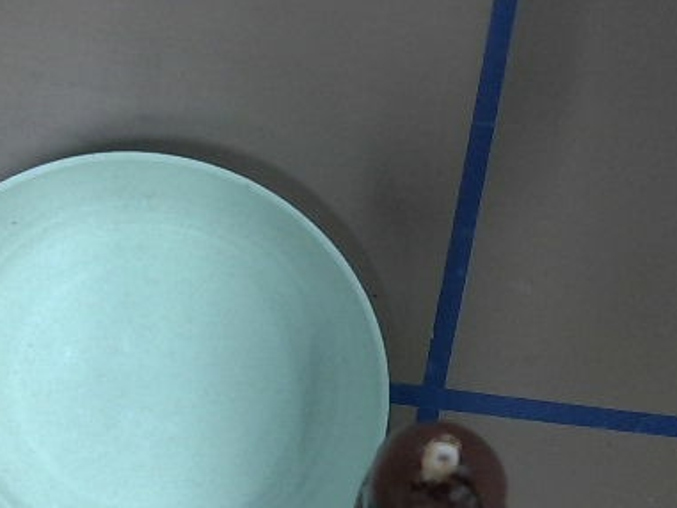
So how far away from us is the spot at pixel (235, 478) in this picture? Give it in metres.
about 0.361 m

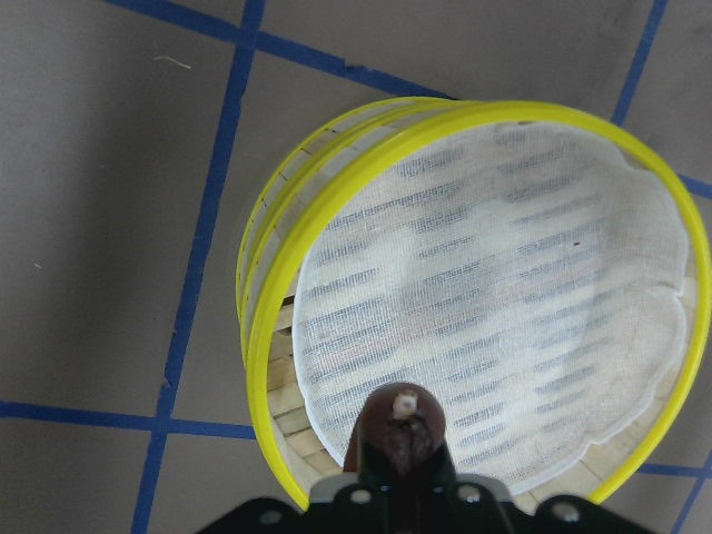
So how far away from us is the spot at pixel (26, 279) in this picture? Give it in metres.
about 0.281 m

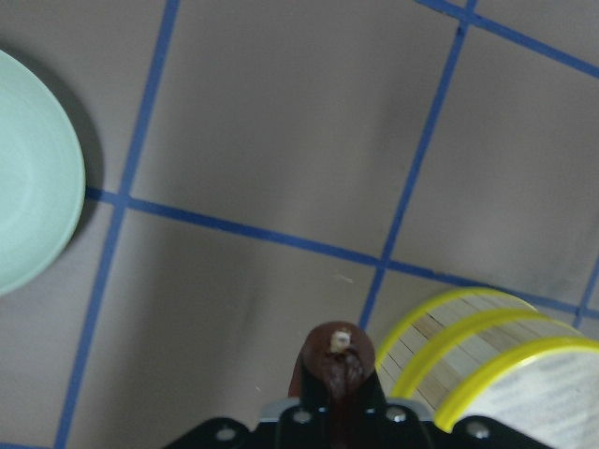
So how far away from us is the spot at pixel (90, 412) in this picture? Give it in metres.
about 0.385 m

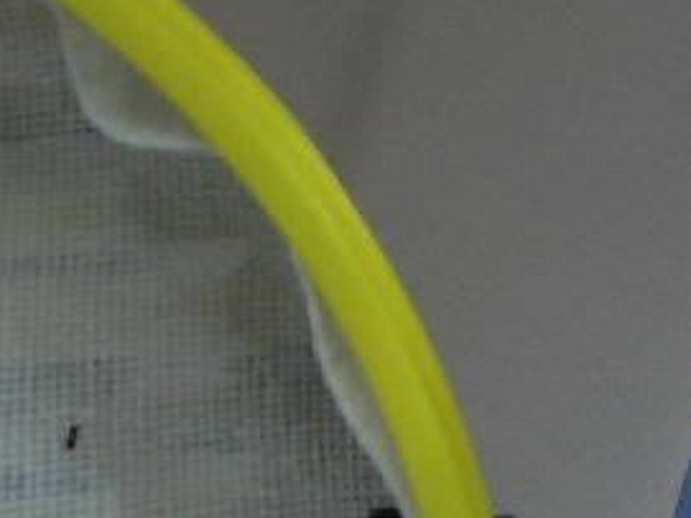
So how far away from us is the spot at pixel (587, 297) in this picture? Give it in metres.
about 0.268 m

